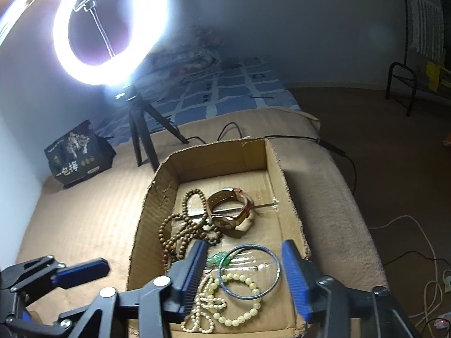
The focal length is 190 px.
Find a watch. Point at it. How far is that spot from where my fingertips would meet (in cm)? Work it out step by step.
Where the fingertips would meet: pixel (245, 247), depth: about 12.9 cm
Watch: pixel (223, 221), depth: about 24.0 cm
Ahead = object depth - fingertip depth = 24.0 - 12.9 = 11.1 cm
Right of the fingertips: about -2.8 cm
Down from the fingertips: about -0.3 cm
Distance = sqrt(ahead^2 + right^2 + down^2) = sqrt(11.1^2 + (-2.8)^2 + (-0.3)^2) = 11.5 cm
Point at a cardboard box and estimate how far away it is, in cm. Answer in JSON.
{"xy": [247, 165], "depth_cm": 31.3}
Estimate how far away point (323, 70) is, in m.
1.25
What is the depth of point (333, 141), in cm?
87.9
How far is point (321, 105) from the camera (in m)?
1.15
